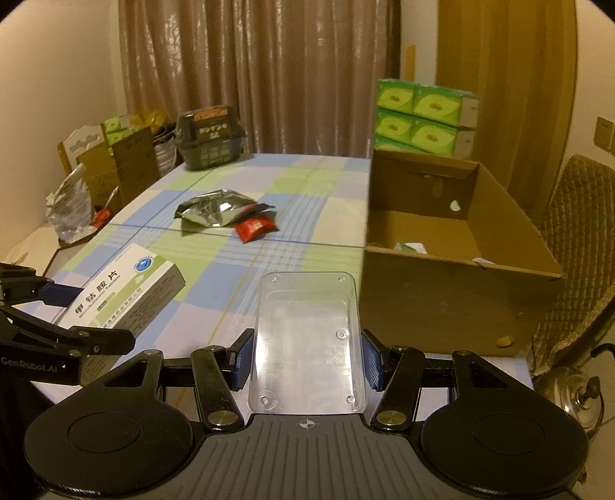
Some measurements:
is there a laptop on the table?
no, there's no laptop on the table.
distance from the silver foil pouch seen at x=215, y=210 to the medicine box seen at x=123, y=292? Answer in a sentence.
Between the silver foil pouch seen at x=215, y=210 and the medicine box seen at x=123, y=292, the distance is 345 mm.
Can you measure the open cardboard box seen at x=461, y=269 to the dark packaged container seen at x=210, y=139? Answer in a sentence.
The distance from the open cardboard box seen at x=461, y=269 to the dark packaged container seen at x=210, y=139 is 723 mm.
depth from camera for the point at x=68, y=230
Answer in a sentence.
The distance from the camera to the point at x=68, y=230 comes out to 951 mm.
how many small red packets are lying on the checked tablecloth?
just one
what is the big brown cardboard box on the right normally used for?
storing or shipping things
